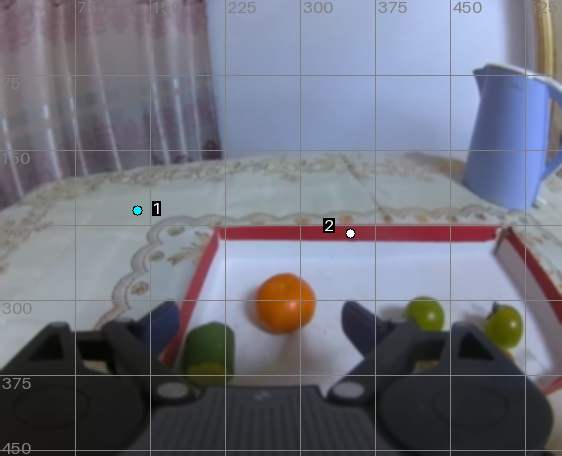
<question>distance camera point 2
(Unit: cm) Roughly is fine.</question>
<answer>28 centimeters.</answer>
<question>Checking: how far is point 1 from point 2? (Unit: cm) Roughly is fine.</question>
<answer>29 centimeters.</answer>
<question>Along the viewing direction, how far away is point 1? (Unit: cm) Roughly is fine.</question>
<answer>39 centimeters.</answer>
